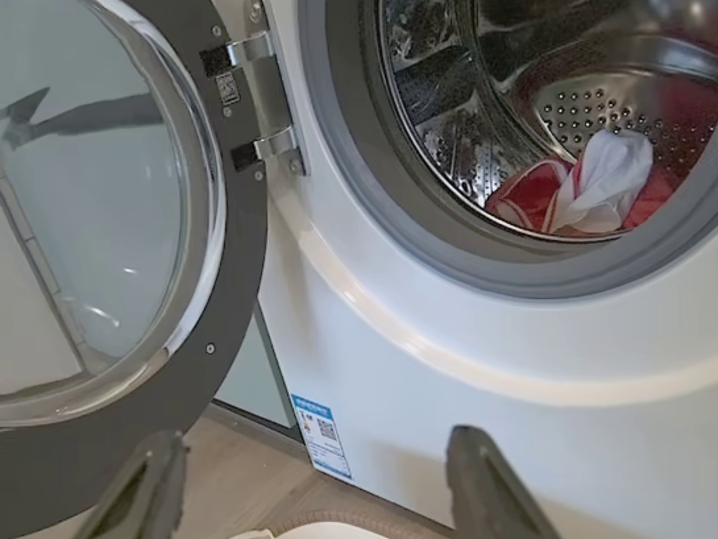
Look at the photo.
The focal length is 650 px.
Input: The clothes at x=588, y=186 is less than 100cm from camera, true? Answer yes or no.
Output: yes
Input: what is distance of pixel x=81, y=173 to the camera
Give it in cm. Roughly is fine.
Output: 48cm
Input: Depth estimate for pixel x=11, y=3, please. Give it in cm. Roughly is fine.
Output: 41cm
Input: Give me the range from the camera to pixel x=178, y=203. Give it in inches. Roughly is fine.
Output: 21in
